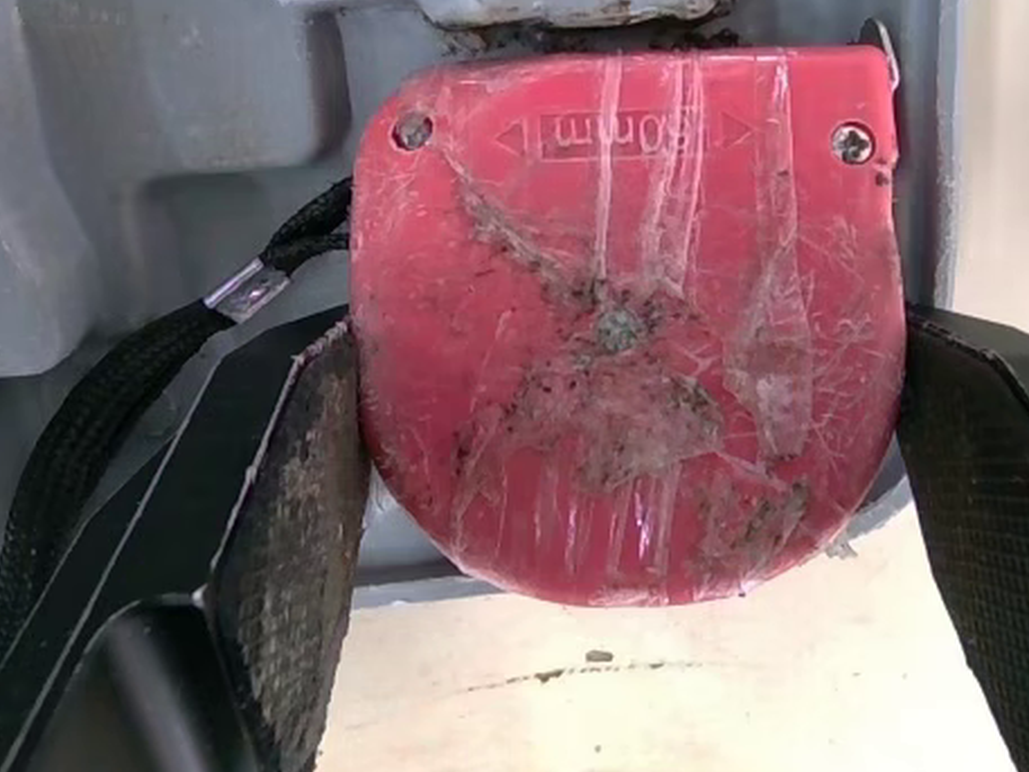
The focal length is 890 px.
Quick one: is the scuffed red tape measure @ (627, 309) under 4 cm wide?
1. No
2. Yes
1.
